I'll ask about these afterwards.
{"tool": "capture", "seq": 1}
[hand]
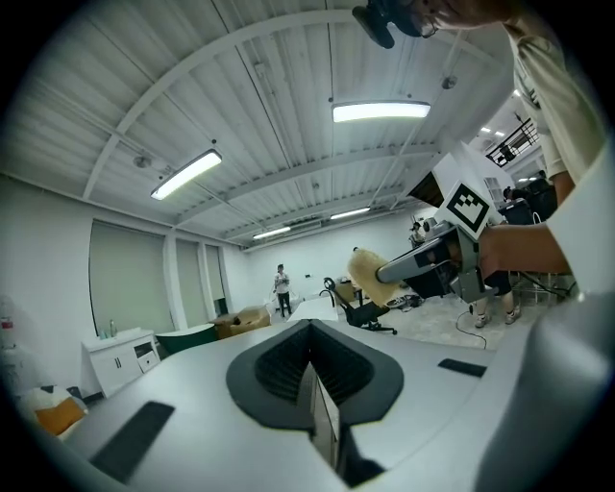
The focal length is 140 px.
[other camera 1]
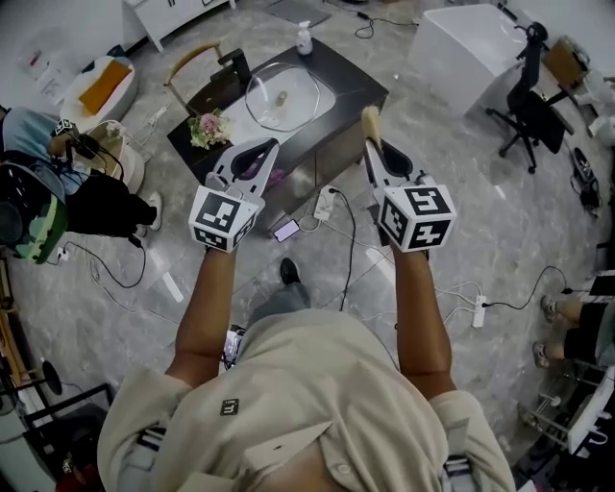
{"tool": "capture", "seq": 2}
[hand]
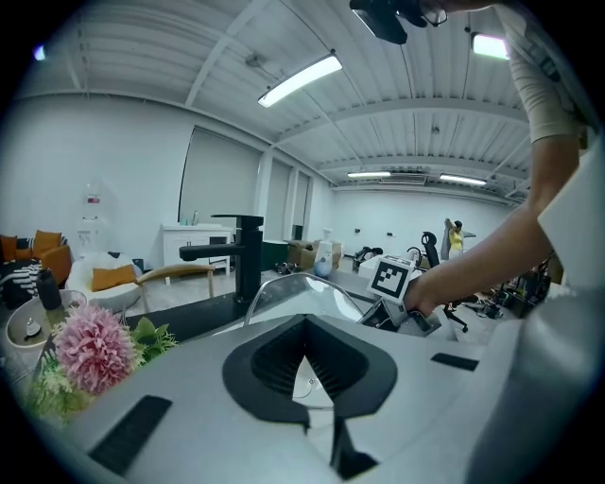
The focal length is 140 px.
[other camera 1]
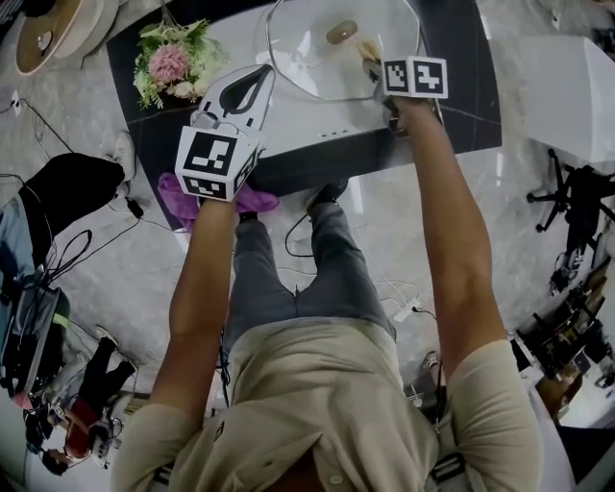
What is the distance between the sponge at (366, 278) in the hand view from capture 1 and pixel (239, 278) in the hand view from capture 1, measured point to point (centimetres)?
510
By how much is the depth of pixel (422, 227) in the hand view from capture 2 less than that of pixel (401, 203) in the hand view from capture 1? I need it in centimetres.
88
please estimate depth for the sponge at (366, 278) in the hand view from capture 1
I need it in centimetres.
23
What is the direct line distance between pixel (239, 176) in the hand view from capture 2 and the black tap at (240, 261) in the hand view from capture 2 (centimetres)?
300
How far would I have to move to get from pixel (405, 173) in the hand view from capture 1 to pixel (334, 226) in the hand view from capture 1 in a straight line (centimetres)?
255
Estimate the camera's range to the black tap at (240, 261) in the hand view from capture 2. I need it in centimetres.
26
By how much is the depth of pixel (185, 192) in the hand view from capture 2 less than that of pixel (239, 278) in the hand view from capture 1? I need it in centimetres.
269
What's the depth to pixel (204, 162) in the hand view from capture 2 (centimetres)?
205
